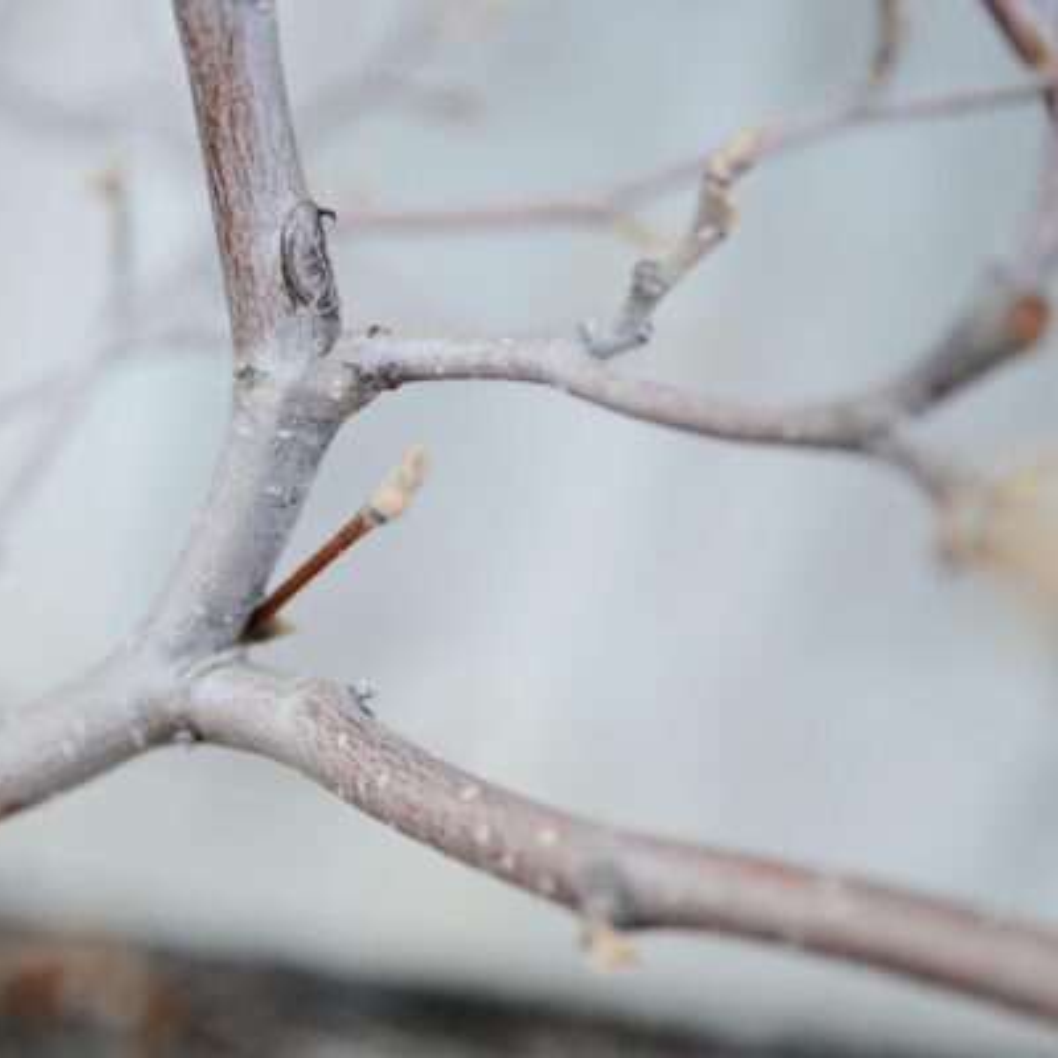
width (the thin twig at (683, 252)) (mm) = 4
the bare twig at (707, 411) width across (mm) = 6
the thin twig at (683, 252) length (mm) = 40
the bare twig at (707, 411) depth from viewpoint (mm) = 330
